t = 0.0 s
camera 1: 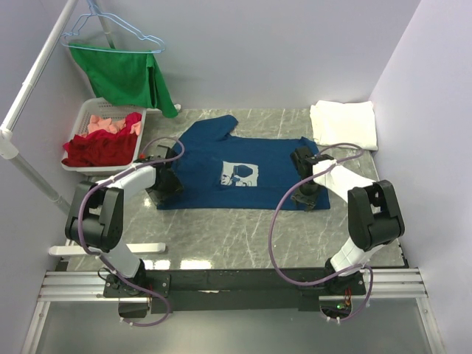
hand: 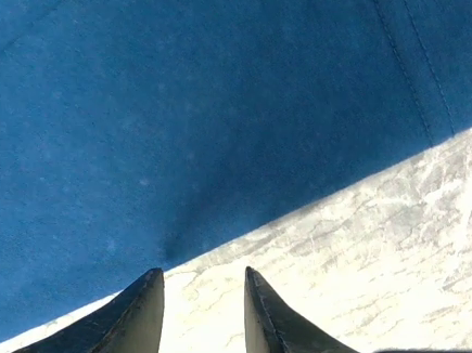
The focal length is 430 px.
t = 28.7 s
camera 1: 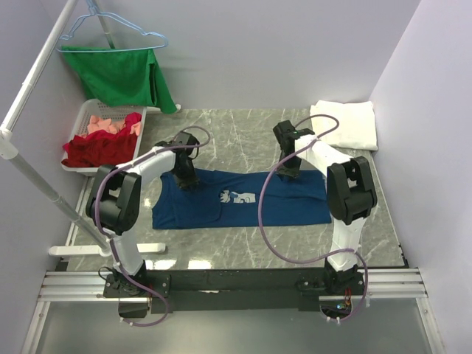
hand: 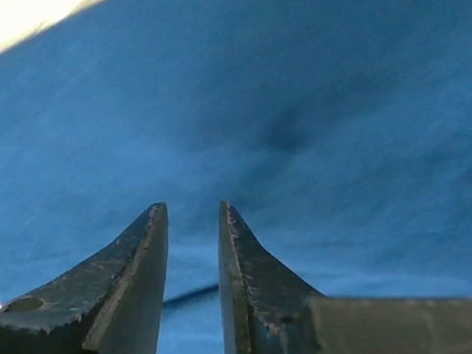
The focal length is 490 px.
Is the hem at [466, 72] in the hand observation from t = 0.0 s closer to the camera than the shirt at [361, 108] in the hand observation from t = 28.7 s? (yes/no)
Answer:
yes
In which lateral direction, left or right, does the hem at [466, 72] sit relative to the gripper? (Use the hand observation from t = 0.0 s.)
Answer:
right
